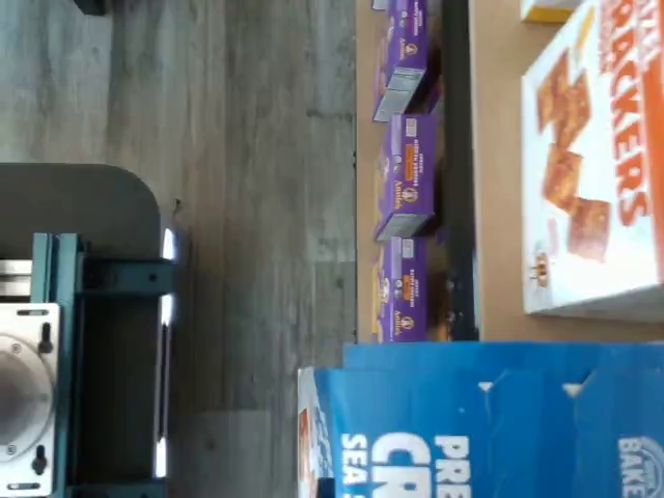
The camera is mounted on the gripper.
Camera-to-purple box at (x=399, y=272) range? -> ~0.812 m
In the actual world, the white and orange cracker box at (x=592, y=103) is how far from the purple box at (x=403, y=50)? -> ~0.636 m
